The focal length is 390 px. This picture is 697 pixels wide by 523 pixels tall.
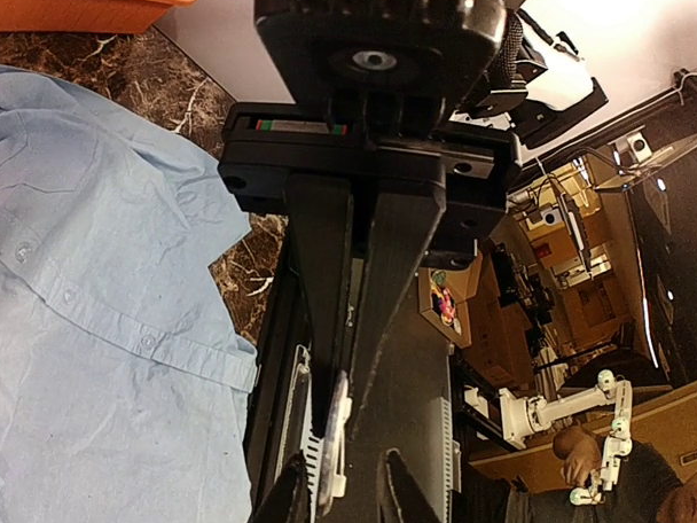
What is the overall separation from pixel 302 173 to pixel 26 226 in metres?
0.203

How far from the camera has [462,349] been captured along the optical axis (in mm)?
937

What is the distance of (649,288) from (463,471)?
4.501m

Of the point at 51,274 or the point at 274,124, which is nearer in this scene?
the point at 274,124

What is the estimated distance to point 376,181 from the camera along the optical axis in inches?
4.55

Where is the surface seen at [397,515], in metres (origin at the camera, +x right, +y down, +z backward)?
(0.010, 0.050, -0.066)

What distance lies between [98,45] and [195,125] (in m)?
0.185

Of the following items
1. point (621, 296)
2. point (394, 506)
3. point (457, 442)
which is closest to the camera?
point (394, 506)

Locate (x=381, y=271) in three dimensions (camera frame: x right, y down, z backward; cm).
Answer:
(0.9, 0.3, -11.1)

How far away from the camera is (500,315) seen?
2.238 metres

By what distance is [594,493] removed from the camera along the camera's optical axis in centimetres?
65.4

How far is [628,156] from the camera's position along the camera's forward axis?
63.3 centimetres

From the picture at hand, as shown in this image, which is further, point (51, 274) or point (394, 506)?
point (51, 274)

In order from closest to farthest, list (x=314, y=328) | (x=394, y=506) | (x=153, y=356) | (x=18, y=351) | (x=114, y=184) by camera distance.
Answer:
(x=394, y=506) < (x=314, y=328) < (x=18, y=351) < (x=114, y=184) < (x=153, y=356)

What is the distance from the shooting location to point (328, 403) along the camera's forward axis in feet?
0.359

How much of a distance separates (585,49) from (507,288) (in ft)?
9.247

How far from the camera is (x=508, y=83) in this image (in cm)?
19.5

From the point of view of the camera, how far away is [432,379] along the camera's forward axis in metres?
0.755

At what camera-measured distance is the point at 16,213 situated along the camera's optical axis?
0.184 m

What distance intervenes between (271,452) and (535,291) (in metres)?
3.827

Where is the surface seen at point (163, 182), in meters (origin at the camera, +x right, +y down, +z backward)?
(-0.180, -0.077, -0.349)

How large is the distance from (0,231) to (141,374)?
178mm

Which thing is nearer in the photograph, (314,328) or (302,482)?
(302,482)
